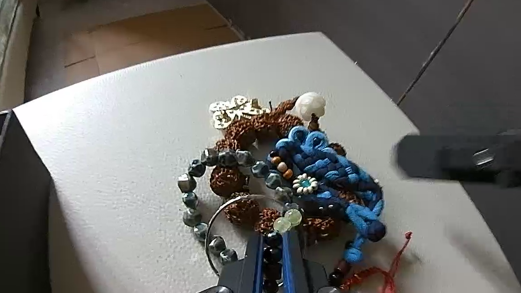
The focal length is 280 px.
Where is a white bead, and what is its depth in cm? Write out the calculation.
Position in the image: (309, 103)
Opposite edges: (294, 106), (325, 106)
Span in the image = 325 - 294 = 31 px
Actual span: about 1.9 cm
Distance = focal length * actual span / span in the image = 280 * 1.9 / 31 = 17.2 cm
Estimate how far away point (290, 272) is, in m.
0.091
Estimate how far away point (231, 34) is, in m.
1.010
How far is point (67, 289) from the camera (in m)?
0.104
